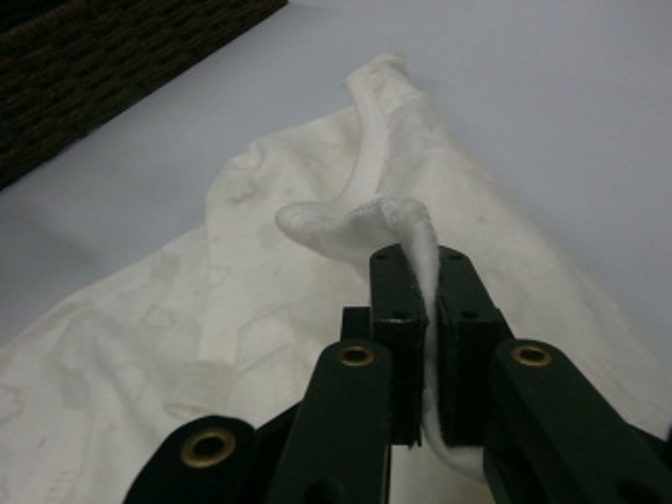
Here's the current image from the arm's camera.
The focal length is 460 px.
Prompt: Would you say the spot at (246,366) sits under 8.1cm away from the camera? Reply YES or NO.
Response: NO

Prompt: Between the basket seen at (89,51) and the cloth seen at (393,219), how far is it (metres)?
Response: About 0.288m

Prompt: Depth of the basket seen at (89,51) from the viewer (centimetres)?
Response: About 30.9cm

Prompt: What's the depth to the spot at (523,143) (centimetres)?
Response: About 20.6cm

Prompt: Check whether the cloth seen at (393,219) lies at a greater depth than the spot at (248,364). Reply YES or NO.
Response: NO

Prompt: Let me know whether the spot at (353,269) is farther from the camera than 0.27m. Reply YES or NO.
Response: NO

